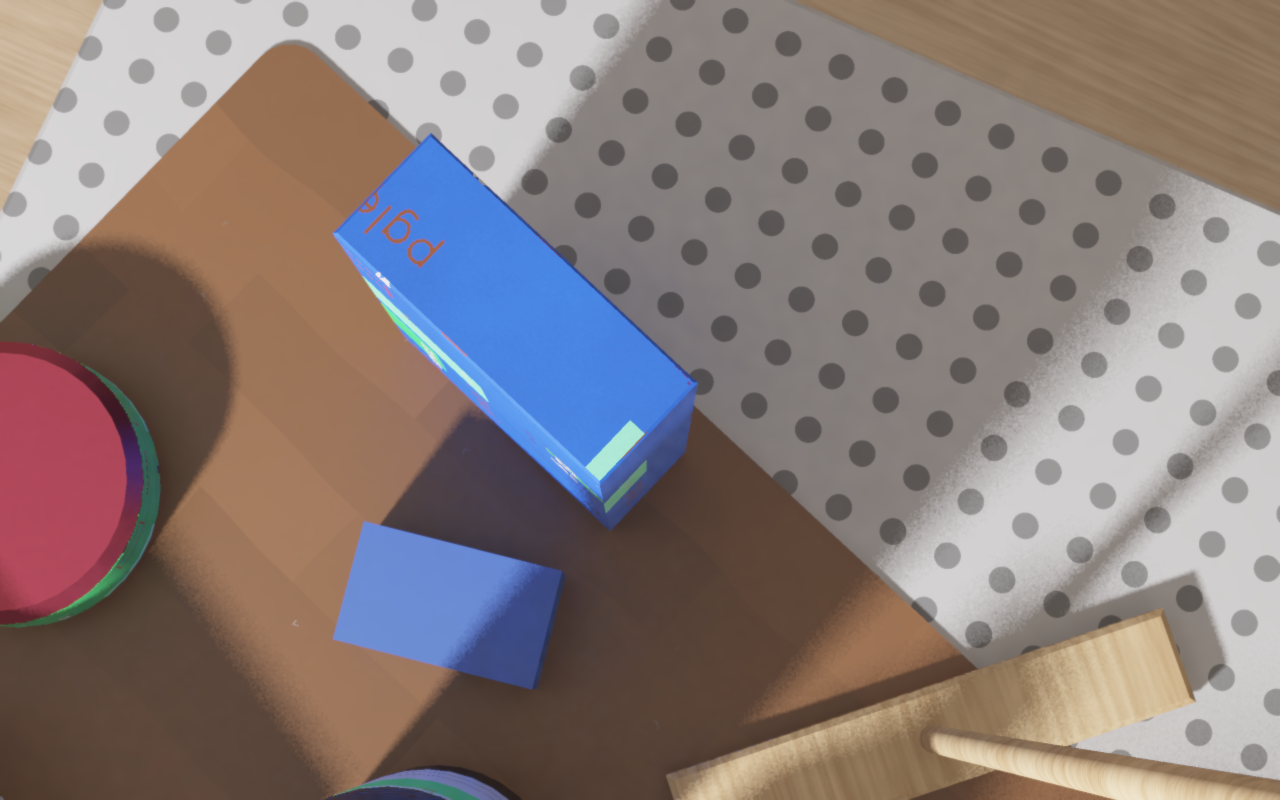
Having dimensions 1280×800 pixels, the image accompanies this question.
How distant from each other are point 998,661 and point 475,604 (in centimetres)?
16.4

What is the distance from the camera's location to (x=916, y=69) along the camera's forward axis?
768 millimetres

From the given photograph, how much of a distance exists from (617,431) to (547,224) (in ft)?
0.66

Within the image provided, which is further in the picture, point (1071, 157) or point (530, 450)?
point (1071, 157)

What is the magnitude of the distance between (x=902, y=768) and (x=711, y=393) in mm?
130

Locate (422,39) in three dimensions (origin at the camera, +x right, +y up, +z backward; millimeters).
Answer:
(-69, 115, -769)

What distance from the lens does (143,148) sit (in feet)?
2.51

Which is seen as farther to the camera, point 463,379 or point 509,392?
point 463,379

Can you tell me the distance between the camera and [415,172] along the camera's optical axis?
581 millimetres

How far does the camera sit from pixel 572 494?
2.435 feet

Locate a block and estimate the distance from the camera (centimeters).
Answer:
[450,605], 71.2 centimeters

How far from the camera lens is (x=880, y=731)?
0.73m

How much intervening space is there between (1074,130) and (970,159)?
0.03 meters

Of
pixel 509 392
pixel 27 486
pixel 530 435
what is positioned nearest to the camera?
pixel 509 392

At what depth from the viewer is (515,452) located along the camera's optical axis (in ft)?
2.47

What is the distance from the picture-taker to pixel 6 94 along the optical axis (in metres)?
1.64

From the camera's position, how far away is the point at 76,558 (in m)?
0.71

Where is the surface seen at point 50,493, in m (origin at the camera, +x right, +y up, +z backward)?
(-0.175, -0.028, -0.716)
